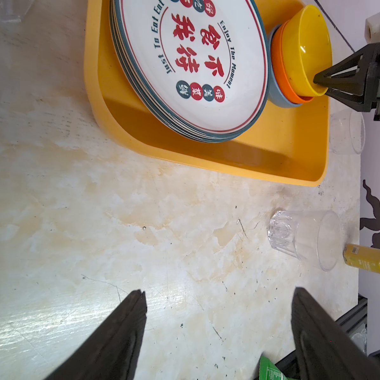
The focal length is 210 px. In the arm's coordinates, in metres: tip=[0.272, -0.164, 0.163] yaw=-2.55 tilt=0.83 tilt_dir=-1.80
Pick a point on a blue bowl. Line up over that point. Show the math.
Blue bowl: at (280, 100)
Spot straight below the gripper: (117, 243)
Offset right in the image ~ 0.223 m
Offset up in the image ~ 0.183 m
Image right, in the arm's axes = (cos(yaw), sin(yaw)) = (cos(-2.55), sin(-2.55)) = (-0.830, -0.558)
Image up, in the arm's axes = (-sin(yaw), cos(yaw)) = (0.558, -0.830)
Move = offset right * image right + offset up * image up = 0.223 * (-0.830, -0.558) + 0.183 * (0.558, -0.830) = (-0.083, -0.276) m
New position = tip + move = (0.272, -0.164) + (-0.083, -0.276) = (0.189, -0.440) m
Distance to move = sqrt((-0.083)**2 + (-0.276)**2) = 0.288 m
Already lined up (within 0.02 m)? 0.288 >= 0.02, so no
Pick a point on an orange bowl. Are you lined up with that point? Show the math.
Orange bowl: at (279, 66)
Spot straight below the gripper: (117, 243)
Offset right in the image ~ 0.185 m
Offset up in the image ~ 0.211 m
Image right, in the arm's axes = (cos(yaw), sin(yaw)) = (cos(-2.55), sin(-2.55)) = (-0.830, -0.558)
Image up, in the arm's axes = (-sin(yaw), cos(yaw)) = (0.558, -0.830)
Move = offset right * image right + offset up * image up = 0.185 * (-0.830, -0.558) + 0.211 * (0.558, -0.830) = (-0.036, -0.278) m
New position = tip + move = (0.272, -0.164) + (-0.036, -0.278) = (0.236, -0.442) m
Distance to move = sqrt((-0.036)**2 + (-0.278)**2) = 0.280 m
Lined up (within 0.02 m)? 0.280 >= 0.02, so no
